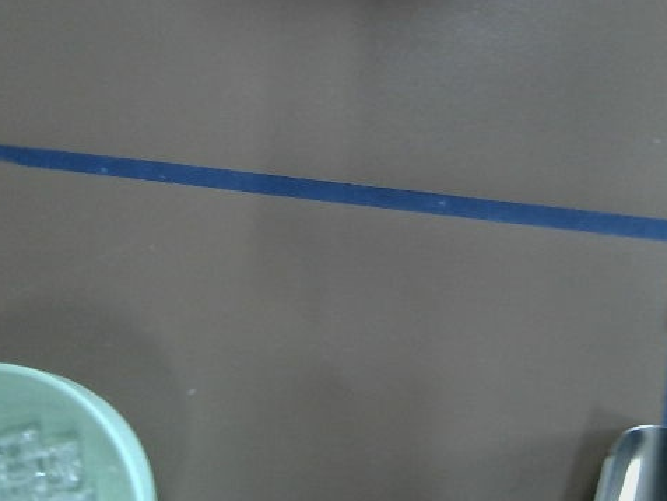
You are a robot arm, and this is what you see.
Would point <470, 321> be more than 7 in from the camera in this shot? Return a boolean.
True

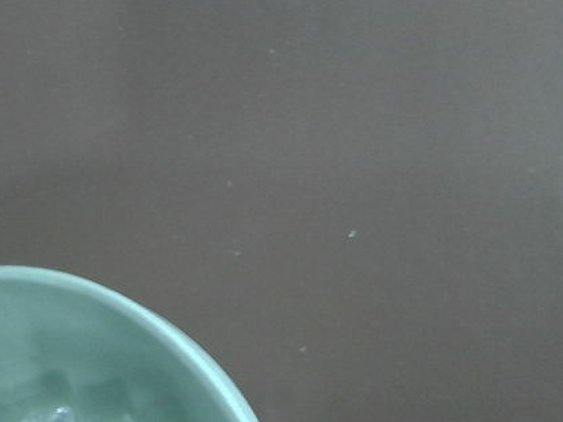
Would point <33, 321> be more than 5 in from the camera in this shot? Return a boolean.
True

